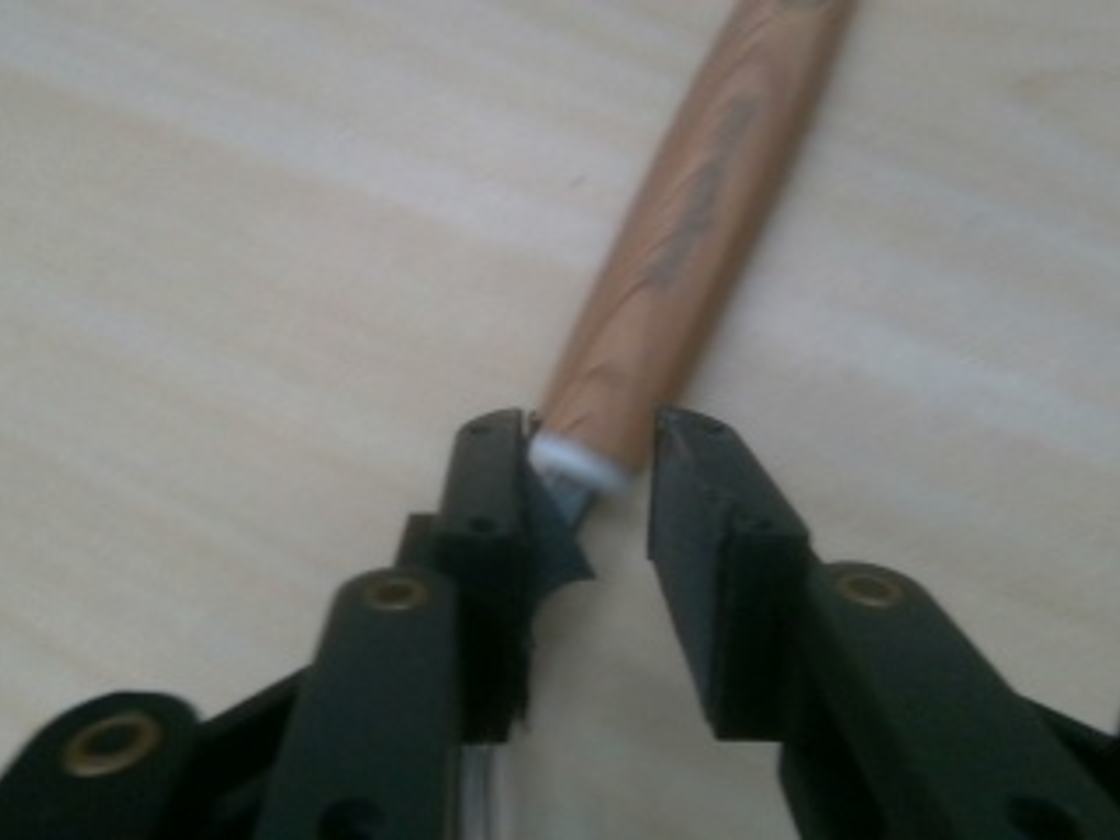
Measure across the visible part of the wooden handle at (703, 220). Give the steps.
Physical size ≈ 2.3 cm
Edge pixels: (643, 192), (750, 243)
Size in pixels = √((750 − 643)² + (243 − 192)²) = 119 px
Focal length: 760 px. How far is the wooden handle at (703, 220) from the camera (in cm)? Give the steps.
Depth = focal length × physical size ÷ size in pixels = 760 × 2.3 ÷ 119 = 14.7 cm
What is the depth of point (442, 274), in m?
0.16
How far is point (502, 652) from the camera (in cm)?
7.8
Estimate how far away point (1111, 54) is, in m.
0.14
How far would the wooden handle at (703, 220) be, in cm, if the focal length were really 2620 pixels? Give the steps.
Depth = focal length × physical size ÷ size in pixels = 2620 × 2.3 ÷ 119 = 50.6 cm
